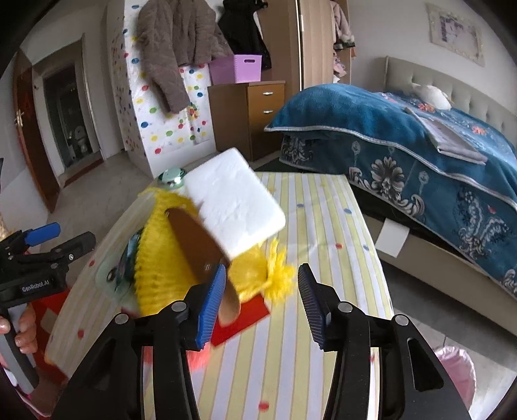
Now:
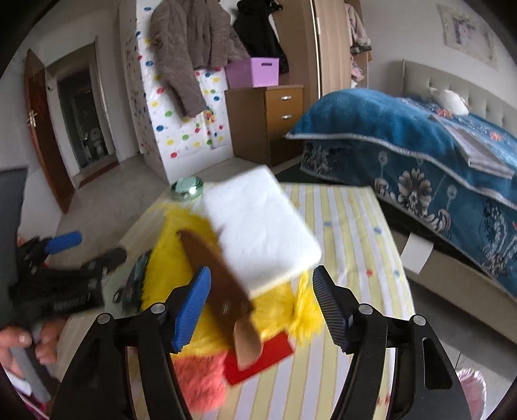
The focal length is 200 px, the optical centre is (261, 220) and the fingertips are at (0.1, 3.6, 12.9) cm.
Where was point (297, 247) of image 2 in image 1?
[263, 213]
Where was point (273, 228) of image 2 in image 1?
[242, 198]
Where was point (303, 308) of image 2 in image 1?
[274, 269]
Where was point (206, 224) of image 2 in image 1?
[190, 202]
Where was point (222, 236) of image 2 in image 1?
[202, 209]
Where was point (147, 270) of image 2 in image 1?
[139, 245]
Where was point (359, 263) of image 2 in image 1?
[329, 237]
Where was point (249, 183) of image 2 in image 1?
[222, 162]
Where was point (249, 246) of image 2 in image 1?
[224, 215]
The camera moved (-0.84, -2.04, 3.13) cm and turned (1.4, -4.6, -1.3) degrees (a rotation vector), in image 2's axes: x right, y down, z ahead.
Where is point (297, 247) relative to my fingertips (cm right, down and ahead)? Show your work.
Same point in image 1: (263, 213)
Lens distortion: small
With the camera's turn undone = (263, 213) rotated by (-1.4, 4.6, 1.3) degrees = (279, 218)
Shift in y = 218 - 247 = -29 px
Pixels from centre = 218 - 220 = -2 px
Depth = (focal length * move down - pixels from centre * move ahead) / shift = (200 * (-2.04) - (-2) * 3.13) / (-29) = (-408 - (-6.26)) / (-29) = -401.74 / (-29) = 13.9 cm
Right of the camera = (x - centre x) * depth / focal length = (297 - 261) * 13.9 / 200 = 2.5 cm
Down from the camera = (y - centre y) * depth / focal length = (247 - 220) * 13.9 / 200 = 1.9 cm
From the fingertips = (right, down, depth) - fingertips = (2.5, 1.9, 13.9) - (0.1, 3.6, 12.9) = (2.4, -1.7, 1.0) cm
Between the fingers? maybe
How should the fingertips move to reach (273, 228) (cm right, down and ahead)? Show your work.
Same point in image 1: (242, 198)
Lens distortion: small
With the camera's turn undone = (242, 198) rotated by (-1.4, 4.6, 1.3) degrees = (259, 203)
Shift in y = 203 - 228 = -25 px
Pixels from centre = 203 - 220 = -17 px
Depth = (focal length * move down - pixels from centre * move ahead) / shift = (200 * (-2.04) - (-17) * 3.13) / (-25) = (-408 - (-53.21)) / (-25) = -354.79 / (-25) = 14.2 cm
Right of the camera = (x - centre x) * depth / focal length = (273 - 261) * 14.2 / 200 = 0.9 cm
Down from the camera = (y - centre y) * depth / focal length = (228 - 220) * 14.2 / 200 = 0.6 cm
From the fingertips = (right, down, depth) - fingertips = (0.9, 0.6, 14.2) - (0.1, 3.6, 12.9) = (0.8, -3.0, 1.3) cm
Between the fingers? no
